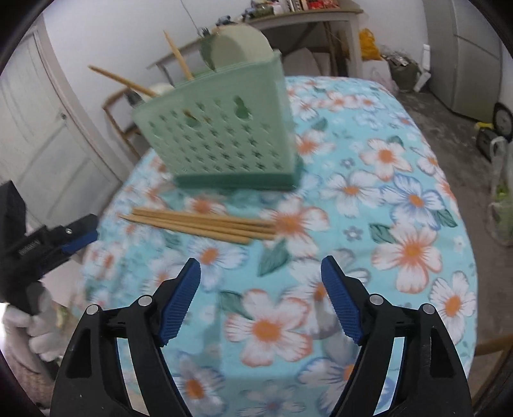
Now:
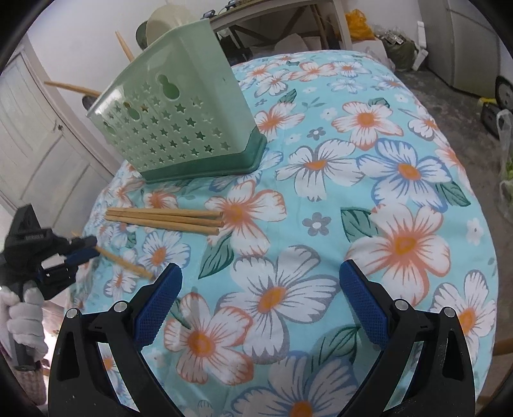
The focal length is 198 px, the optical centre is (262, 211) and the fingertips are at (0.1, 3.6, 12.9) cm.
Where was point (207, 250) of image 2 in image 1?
[266, 253]
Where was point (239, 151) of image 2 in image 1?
[289, 172]
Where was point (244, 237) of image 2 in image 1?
[297, 243]
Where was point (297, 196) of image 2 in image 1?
[337, 213]
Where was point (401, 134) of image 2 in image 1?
[411, 170]
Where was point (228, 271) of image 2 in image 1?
[286, 269]
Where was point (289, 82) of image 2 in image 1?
[319, 110]
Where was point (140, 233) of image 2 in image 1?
[184, 235]
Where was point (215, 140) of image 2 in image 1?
[271, 161]
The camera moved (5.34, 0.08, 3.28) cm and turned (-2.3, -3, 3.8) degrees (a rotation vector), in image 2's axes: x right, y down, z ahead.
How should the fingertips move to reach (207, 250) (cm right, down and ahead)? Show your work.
Same point in image 1: (266, 253)
Lens distortion: small
Without the rotation = (266, 253) rotated by (2.3, 3, -3.8) degrees = (279, 244)
Shift in x = 279 - 207 = 72 px
Pixels from centre = 279 - 262 = 17 px
Depth = (focal length * move right - pixels from centre * move ahead) / shift = (198 * 5.34 - 17 * 3.28) / 72 = (1057.32 - 55.76) / 72 = 1001.56 / 72 = 13.9 cm
Right of the camera ~ -4.0 cm
Down from the camera ~ 2.8 cm
From the fingertips = (right, down, depth) - fingertips = (-4.0, 2.8, 13.9) - (0.1, 3.6, 12.9) = (-4.1, -0.8, 1.0) cm
Between the fingers? maybe
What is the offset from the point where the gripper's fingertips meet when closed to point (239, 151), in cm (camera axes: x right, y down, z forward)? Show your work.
Same point in image 1: (289, 172)
Lens distortion: small
Without the rotation = (289, 172) rotated by (2.3, 3, -3.8) degrees = (297, 161)
Shift in x = 297 - 239 = 58 px
Pixels from centre = 297 - 262 = 35 px
Depth = (focal length * move right - pixels from centre * move ahead) / shift = (198 * 5.34 - 35 * 3.28) / 58 = (1057.32 - 114.8) / 58 = 942.52 / 58 = 16.3 cm
Right of the camera ~ -2.0 cm
Down from the camera ~ -5.1 cm
From the fingertips = (right, down, depth) - fingertips = (-2.0, -5.1, 16.3) - (0.1, 3.6, 12.9) = (-2.1, -8.7, 3.4) cm
Between the fingers? no
